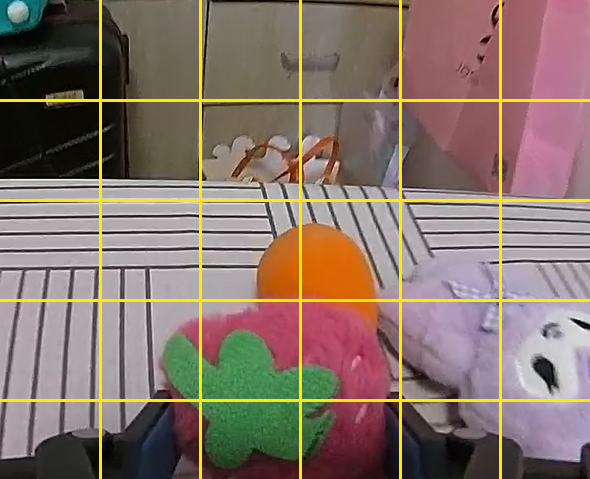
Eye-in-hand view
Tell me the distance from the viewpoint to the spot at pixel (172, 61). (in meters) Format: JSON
{"answer_m": 0.950}
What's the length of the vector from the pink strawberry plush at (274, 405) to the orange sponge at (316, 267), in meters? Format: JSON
{"answer_m": 0.085}
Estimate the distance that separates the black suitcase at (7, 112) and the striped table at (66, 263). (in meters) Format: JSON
{"answer_m": 0.536}
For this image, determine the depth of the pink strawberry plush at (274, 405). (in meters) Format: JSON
{"answer_m": 0.136}
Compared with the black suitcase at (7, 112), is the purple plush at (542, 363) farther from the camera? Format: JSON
{"answer": false}
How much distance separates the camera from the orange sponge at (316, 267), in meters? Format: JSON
{"answer_m": 0.215}
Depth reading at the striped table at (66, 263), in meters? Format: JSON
{"answer_m": 0.241}
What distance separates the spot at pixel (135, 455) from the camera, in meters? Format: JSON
{"answer_m": 0.109}
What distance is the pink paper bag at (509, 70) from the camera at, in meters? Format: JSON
{"answer_m": 0.618}
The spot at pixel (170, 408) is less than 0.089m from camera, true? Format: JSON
{"answer": false}
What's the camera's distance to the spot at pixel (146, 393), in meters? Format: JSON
{"answer_m": 0.202}
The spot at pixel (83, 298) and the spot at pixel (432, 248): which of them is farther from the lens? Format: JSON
{"answer": "spot at pixel (432, 248)"}
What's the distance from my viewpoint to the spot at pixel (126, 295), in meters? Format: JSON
{"answer_m": 0.234}
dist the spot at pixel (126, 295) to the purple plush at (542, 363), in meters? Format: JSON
{"answer_m": 0.154}
